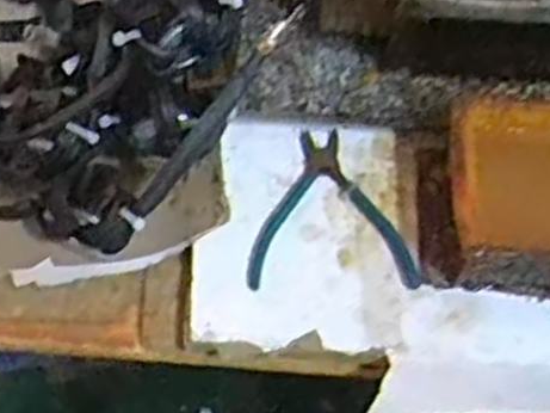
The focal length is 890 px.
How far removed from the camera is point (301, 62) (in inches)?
30.50

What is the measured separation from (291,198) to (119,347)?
0.177 m

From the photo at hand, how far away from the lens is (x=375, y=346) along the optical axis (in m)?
0.638

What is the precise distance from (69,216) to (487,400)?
1.082 feet

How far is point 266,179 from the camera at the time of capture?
2.322ft

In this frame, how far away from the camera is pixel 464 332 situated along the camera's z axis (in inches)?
26.11

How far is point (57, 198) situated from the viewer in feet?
2.139

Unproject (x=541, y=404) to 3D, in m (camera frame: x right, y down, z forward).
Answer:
(0.189, 0.141, 0.629)

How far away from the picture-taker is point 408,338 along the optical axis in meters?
0.654

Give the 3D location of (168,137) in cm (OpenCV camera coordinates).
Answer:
(-8.0, -5.1, 66.8)

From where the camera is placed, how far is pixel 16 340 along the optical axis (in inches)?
26.26

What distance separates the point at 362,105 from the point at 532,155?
144 mm

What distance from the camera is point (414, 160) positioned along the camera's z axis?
724 millimetres

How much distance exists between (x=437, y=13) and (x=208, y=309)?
290 mm

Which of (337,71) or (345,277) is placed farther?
(337,71)

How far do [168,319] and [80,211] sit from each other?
104 millimetres

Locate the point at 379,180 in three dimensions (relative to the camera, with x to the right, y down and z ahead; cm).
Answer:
(8.3, -2.0, 71.5)

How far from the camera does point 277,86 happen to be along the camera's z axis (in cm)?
76.8

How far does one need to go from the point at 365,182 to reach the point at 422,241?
2.64 inches
